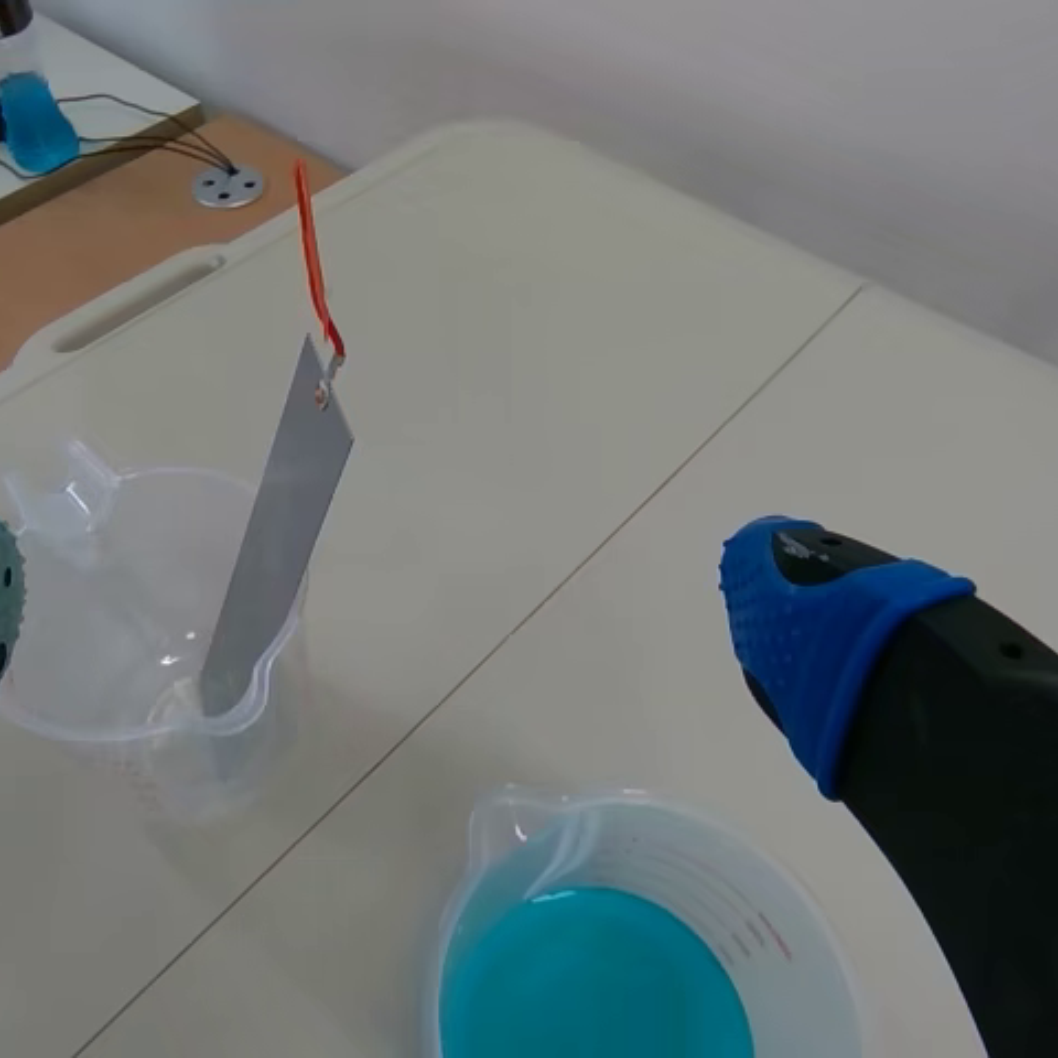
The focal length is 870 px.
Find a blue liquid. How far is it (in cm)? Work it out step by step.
Pixel: (587, 970)
Opposite edges: (446, 973), (724, 973)
Apparent size = 724 - 446 = 278 px
True size ~ 7.5 cm
Depth = focal length * true size / apparent size = 870 * 7.5 / 278 = 23.5 cm
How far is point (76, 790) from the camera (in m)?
0.291
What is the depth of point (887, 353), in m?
0.414
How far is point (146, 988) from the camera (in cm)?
25.6
